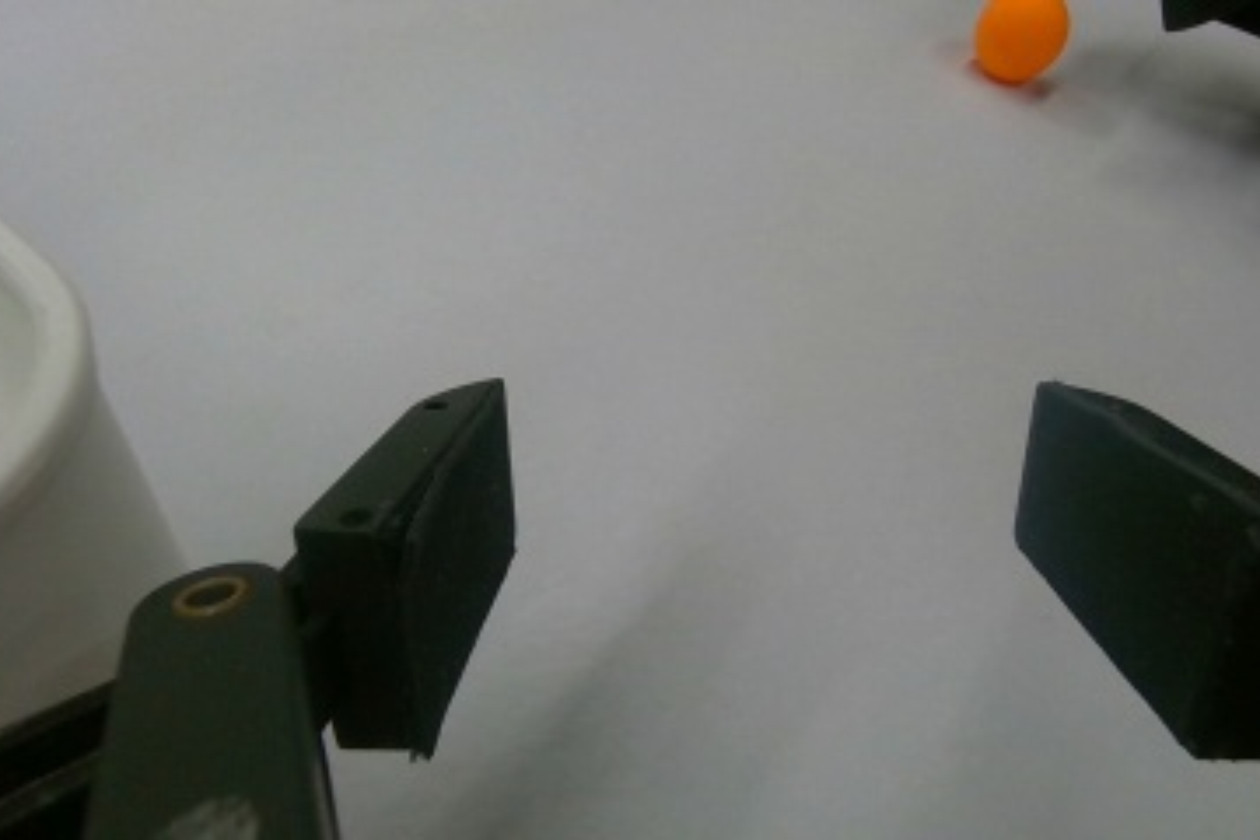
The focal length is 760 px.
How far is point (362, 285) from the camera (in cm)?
19.9
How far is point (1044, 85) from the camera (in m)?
0.36
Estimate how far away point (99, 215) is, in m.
0.20
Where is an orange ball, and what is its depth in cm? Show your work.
Pixel: (1030, 50)
Opposite edges: (978, 42), (1062, 42)
Size in the image = 1062 - 978 = 84 px
Real size ~ 3.5 cm
Distance from the camera = focal length * real size / size in the image = 760 * 3.5 / 84 = 31.7 cm
